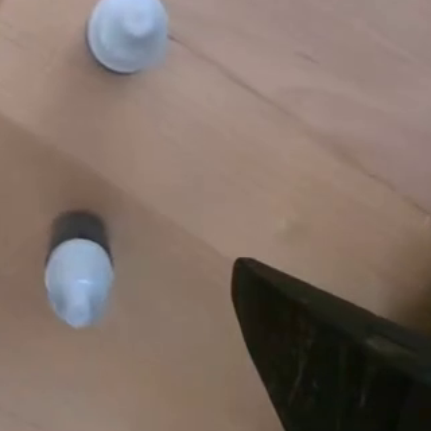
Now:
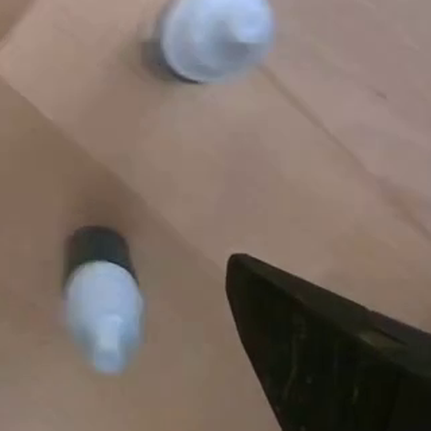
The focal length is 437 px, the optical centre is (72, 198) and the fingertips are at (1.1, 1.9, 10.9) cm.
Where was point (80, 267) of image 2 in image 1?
[58, 247]
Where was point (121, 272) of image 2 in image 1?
[92, 245]
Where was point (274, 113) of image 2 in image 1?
[213, 88]
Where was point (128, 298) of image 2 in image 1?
[99, 265]
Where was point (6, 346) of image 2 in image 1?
[12, 330]
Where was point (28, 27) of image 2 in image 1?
out of view
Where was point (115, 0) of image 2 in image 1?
[54, 11]
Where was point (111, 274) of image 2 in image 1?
[83, 248]
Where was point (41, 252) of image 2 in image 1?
[30, 242]
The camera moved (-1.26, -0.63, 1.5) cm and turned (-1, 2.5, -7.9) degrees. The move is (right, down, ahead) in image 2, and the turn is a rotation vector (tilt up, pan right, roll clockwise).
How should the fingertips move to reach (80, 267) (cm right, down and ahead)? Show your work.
Match in image 1: (58, 247)
Lens distortion: small
Corrected for the turn = (58, 247) rotated by (1, -2.5, 7.9) degrees = (33, 236)
Shift in x = 33 - 80 = -47 px
Pixels from centre = 33 - 72 = -39 px
Depth = (focal length * move right - pixels from centre * move ahead) / shift = (437 * (-1.26) - (-39) * 1.5) / (-47) = (-550.62 - (-58.5)) / (-47) = -492.12 / (-47) = 10.5 cm
Right of the camera = (x - centre x) * depth / focal length = (80 - 72) * 10.5 / 437 = 0.2 cm
Down from the camera = (y - centre y) * depth / focal length = (267 - 198) * 10.5 / 437 = 1.7 cm
Offset = (right, down, depth) - fingertips = (0.2, 1.7, 10.5) - (1.1, 1.9, 10.9) = (-0.9, -0.2, -0.4) cm
Would closing now pinch that exact spot? yes
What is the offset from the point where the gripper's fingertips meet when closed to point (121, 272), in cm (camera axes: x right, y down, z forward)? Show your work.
Match in image 1: (92, 245)
Lens distortion: small
Corrected for the turn = (92, 245) rotated by (1, -2.5, 7.9) degrees = (67, 238)
Shift in x = 67 - 121 = -54 px
Pixels from centre = 67 - 72 = -5 px
Depth = (focal length * move right - pixels from centre * move ahead) / shift = (437 * (-1.26) - (-5) * 1.5) / (-54) = (-550.62 - (-7.5)) / (-54) = -543.12 / (-54) = 10.1 cm
Right of the camera = (x - centre x) * depth / focal length = (121 - 72) * 10.1 / 437 = 1.1 cm
Down from the camera = (y - centre y) * depth / focal length = (272 - 198) * 10.1 / 437 = 1.7 cm
Offset = (right, down, depth) - fingertips = (1.1, 1.7, 10.1) - (1.1, 1.9, 10.9) = (0.0, -0.2, -0.8) cm
Would closing now pinch that exact spot? yes
